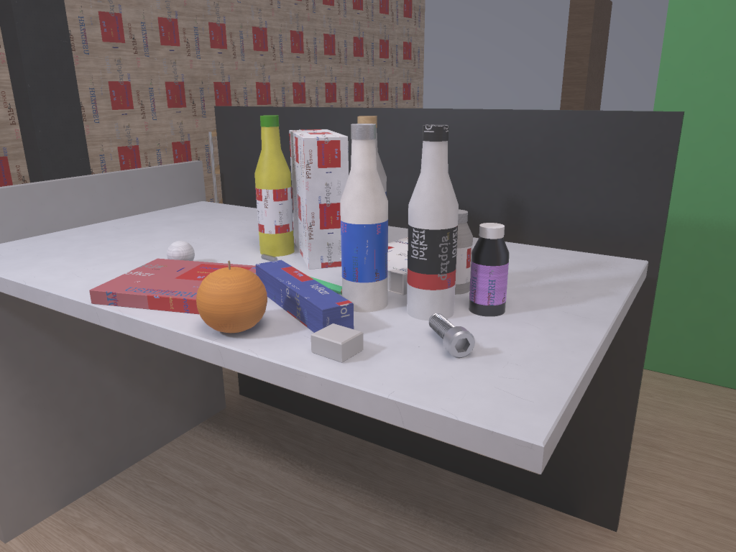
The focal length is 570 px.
The ball at x=180, y=251 vs the bolt at x=452, y=336: is the first one nearer the camera?

no

Is the bottle at x=364, y=226 or is the spot at x=324, y=173 the farther one from the camera?

the spot at x=324, y=173

How big is the depth gap between the spot at x=319, y=482 and the box at x=159, y=285?

58 cm

Could you estimate how far the spot at x=363, y=219 is from the camera?

69 cm

